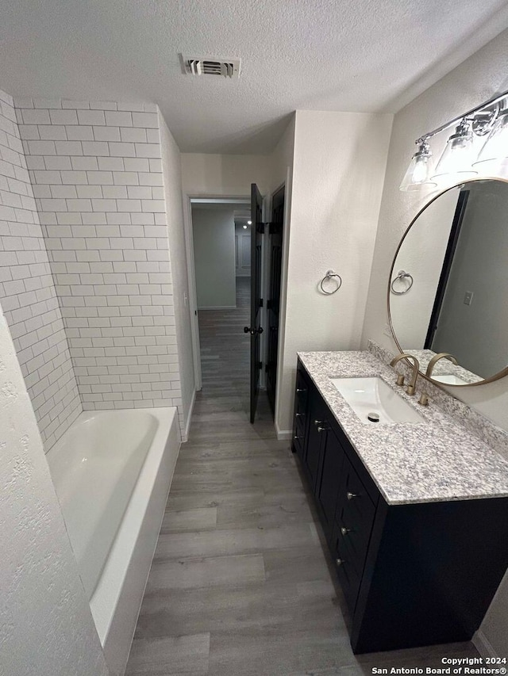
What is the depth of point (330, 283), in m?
1.957
